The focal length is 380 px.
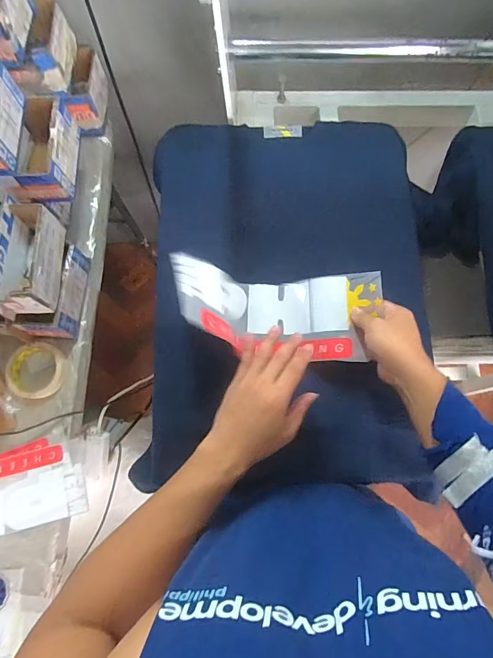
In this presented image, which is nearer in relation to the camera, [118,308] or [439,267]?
[439,267]

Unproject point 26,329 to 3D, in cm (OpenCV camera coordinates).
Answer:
(-37.0, 0.3, 67.6)

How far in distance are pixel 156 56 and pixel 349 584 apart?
0.970 metres

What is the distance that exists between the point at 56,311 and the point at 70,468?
0.867 feet

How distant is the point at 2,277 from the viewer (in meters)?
0.617

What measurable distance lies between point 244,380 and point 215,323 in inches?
3.78

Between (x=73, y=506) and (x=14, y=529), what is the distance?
9.1cm

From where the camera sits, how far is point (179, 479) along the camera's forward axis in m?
0.393

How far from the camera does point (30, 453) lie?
669 mm

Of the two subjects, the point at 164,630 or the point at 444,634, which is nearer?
the point at 444,634

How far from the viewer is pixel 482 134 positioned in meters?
0.658

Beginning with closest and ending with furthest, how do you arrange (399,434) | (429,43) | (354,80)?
(399,434), (429,43), (354,80)

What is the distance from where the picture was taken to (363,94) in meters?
0.833

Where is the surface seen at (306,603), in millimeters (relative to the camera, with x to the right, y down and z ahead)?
(41, 180, 240)

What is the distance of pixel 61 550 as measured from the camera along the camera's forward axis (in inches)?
24.99

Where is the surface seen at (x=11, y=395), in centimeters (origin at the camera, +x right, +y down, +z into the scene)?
(-40.7, 11.9, 69.7)

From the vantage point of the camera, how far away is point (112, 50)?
77.4cm

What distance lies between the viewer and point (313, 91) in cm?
82.2

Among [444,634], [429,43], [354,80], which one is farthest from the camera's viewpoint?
[354,80]

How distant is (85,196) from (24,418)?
45.0 centimetres

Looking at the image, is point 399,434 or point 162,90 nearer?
point 399,434

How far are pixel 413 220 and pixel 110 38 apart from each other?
2.193 feet

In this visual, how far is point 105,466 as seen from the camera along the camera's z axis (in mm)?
786
